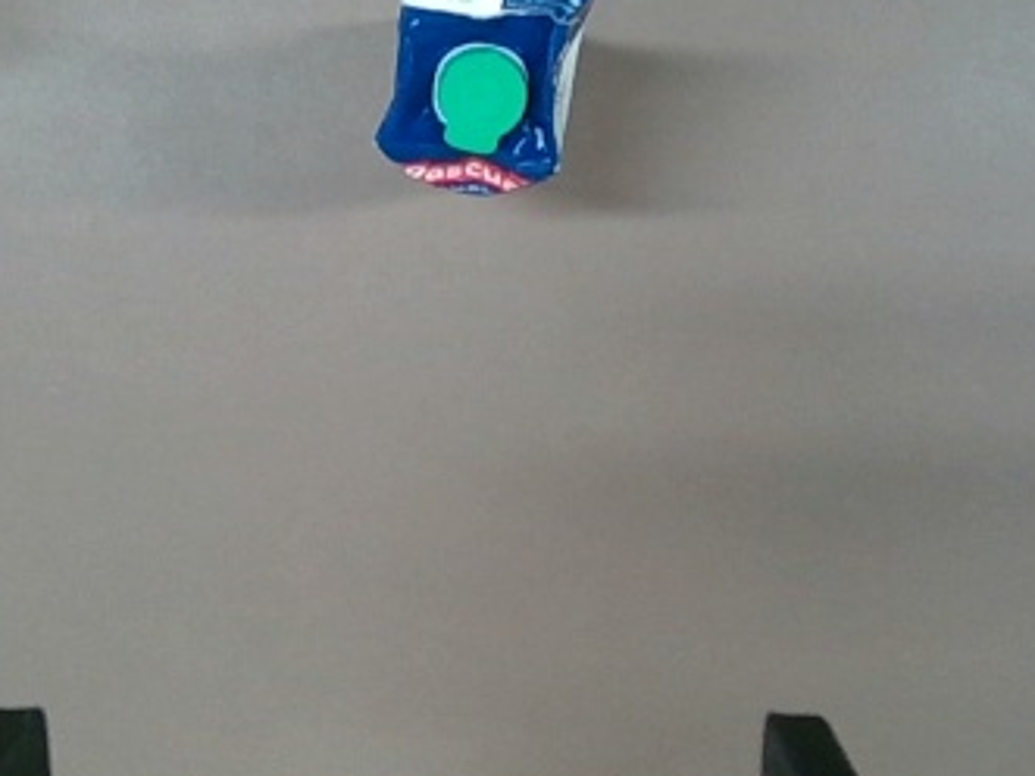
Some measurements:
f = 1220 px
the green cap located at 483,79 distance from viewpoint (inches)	16.3
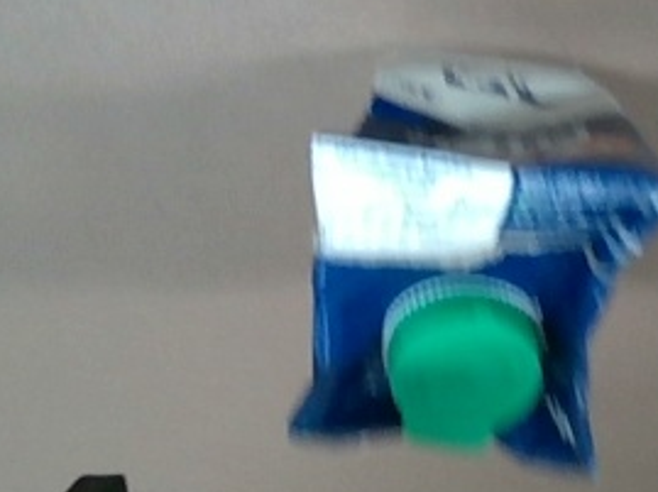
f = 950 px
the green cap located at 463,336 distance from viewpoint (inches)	7.1
